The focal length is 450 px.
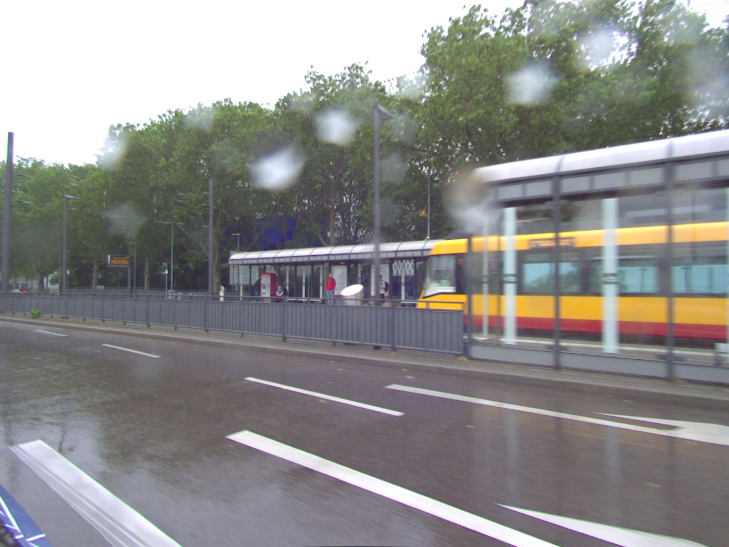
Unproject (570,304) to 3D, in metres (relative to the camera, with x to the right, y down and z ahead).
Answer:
(5.70, 0.84, 12.68)

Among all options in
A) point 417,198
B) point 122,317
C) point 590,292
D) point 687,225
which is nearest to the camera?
point 687,225

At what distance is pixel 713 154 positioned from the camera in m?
5.62

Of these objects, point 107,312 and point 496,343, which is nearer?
point 496,343

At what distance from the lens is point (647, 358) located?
724 cm

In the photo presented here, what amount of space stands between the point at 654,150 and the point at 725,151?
765mm

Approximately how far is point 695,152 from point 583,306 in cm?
735

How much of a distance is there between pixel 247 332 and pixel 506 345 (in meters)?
5.79

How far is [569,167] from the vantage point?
670cm

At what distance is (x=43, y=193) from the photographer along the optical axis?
209 feet

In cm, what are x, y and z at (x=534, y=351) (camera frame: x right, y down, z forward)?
(303, 135, 813)

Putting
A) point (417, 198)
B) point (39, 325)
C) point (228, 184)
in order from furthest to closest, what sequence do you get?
1. point (228, 184)
2. point (417, 198)
3. point (39, 325)

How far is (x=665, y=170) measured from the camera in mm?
5938

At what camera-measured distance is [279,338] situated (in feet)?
32.7

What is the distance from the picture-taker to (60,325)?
52.2 feet

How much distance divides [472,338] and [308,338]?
362cm

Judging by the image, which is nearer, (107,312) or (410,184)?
(107,312)

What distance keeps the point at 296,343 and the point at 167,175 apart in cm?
3607

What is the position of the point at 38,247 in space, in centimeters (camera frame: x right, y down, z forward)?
(-5572, -436, 7695)

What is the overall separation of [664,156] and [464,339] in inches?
146

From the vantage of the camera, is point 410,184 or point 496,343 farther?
point 410,184

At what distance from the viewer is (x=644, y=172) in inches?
237

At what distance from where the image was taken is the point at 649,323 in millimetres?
11590
